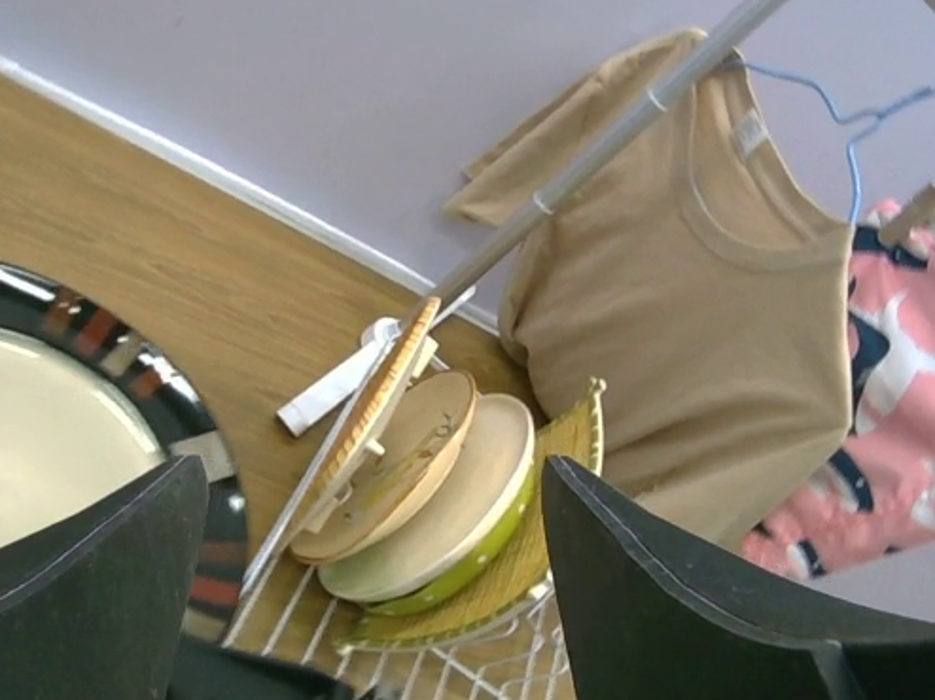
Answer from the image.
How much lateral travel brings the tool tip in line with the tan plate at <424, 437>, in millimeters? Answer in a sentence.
The side-to-side move that centers the gripper on the tan plate at <424, 437> is 23 millimeters to the right.
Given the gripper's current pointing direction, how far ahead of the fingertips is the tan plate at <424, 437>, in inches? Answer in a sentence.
The along-axis distance from the fingertips to the tan plate at <424, 437> works out to 9.6 inches.
